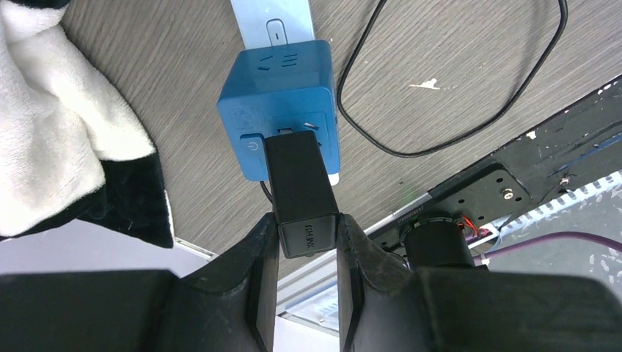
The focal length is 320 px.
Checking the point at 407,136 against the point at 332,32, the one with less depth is the point at 332,32.
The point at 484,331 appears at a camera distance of 30 millimeters.
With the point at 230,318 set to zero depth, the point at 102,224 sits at 294 millimeters.
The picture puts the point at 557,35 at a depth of 199 millimeters.
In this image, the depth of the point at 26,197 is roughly 208 millimeters.
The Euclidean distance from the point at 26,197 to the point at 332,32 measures 232 millimeters.
